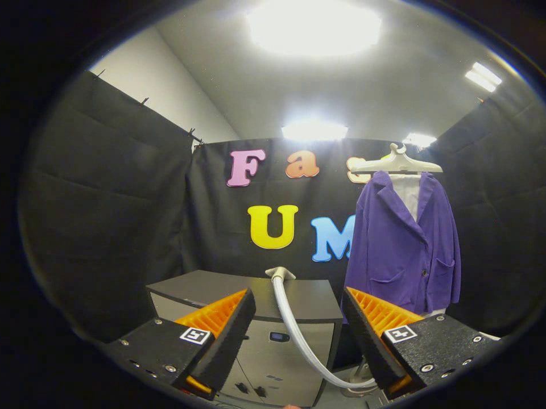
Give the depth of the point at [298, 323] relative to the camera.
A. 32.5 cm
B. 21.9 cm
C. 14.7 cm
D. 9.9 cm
A
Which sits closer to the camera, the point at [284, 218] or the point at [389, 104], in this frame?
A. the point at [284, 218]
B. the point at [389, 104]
A
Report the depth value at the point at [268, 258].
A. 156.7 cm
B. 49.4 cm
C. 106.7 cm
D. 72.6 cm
C
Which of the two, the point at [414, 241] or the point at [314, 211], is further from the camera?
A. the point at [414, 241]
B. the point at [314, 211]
B
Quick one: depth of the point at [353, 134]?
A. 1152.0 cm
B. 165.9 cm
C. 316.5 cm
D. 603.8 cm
C
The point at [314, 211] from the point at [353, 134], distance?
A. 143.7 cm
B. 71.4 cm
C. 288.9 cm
C
